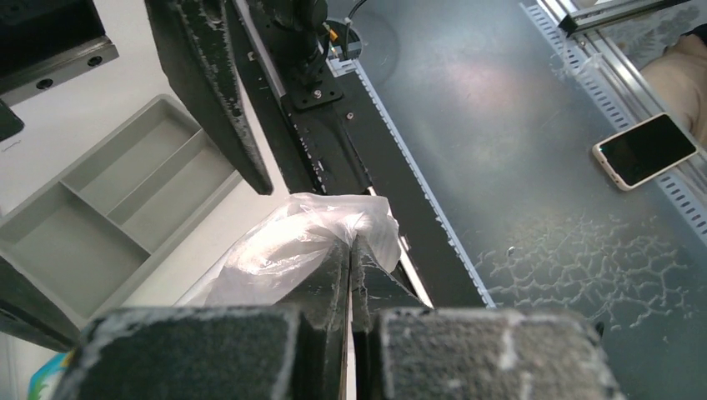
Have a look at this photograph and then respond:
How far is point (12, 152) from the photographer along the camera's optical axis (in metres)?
0.411

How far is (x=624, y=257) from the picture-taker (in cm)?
47.2

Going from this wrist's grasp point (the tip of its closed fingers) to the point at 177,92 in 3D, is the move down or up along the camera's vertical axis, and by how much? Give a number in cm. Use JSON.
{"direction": "up", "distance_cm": 6.6}

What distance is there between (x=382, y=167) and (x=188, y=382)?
0.445 meters

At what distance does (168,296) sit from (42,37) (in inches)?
12.05

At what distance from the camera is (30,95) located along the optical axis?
0.140 meters

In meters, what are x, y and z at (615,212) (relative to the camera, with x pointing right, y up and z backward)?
(0.361, -0.014, -0.497)

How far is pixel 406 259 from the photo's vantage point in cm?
43.0

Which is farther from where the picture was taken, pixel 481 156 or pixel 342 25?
pixel 342 25

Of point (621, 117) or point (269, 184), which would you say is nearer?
point (269, 184)

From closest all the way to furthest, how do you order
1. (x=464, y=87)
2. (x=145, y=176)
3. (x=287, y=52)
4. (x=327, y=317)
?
(x=327, y=317), (x=145, y=176), (x=287, y=52), (x=464, y=87)

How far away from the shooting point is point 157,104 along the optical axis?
0.428 metres

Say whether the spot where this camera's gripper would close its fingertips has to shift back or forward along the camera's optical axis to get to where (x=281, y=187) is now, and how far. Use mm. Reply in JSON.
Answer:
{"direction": "forward", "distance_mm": 294}

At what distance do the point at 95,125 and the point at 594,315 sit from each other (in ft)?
2.156

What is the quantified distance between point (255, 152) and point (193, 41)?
0.153 feet

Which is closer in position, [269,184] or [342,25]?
[269,184]

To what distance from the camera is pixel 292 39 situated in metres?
0.468

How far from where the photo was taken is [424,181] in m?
0.472

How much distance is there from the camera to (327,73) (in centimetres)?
50.4

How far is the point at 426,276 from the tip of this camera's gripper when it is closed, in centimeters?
29.5

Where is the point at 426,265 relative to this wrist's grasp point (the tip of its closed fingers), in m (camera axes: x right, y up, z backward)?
(0.085, -0.057, -0.279)

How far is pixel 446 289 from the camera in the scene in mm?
422

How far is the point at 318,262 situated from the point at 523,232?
0.396 metres

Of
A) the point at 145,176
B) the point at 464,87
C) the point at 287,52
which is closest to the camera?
the point at 145,176

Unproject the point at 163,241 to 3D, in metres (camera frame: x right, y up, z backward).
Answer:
(-0.213, -0.042, -0.396)

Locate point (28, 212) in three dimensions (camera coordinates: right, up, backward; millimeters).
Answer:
(-338, -9, -366)

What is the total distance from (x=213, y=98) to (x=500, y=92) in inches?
20.18
